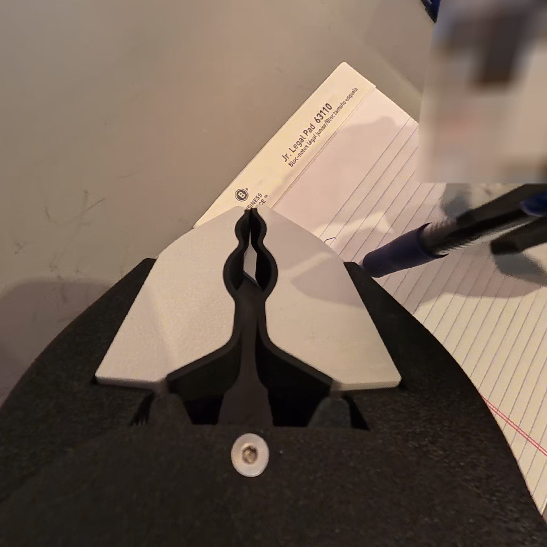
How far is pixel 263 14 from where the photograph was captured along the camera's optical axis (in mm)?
161

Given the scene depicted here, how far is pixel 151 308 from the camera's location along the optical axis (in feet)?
0.260

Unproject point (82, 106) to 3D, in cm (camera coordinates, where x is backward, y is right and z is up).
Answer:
(-13.4, -9.1, 8.0)

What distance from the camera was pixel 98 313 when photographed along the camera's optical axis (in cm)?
7.7

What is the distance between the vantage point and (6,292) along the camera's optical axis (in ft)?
0.404

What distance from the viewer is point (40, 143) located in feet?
0.423

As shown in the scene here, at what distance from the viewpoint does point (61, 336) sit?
7.1 cm

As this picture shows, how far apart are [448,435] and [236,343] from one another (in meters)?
0.042

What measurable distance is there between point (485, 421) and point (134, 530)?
6.0cm

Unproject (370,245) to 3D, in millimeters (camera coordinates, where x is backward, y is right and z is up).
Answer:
(-165, 47, 17)

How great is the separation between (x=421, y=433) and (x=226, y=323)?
43 mm

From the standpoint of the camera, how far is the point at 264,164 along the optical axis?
0.154m

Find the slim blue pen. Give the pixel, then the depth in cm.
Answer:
[405, 247], 11.2 cm

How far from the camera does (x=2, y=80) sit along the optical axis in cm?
12.6

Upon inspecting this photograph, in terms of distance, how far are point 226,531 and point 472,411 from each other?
4.8 cm
